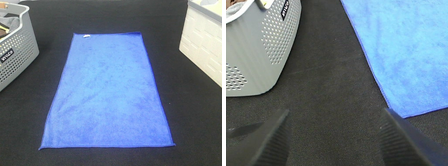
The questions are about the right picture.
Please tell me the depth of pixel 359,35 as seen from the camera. Around 50.2 centimeters
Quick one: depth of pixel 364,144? Around 35.3 centimeters
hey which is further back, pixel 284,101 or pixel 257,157 Pixel 284,101
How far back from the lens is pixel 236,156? Around 7.5 centimeters
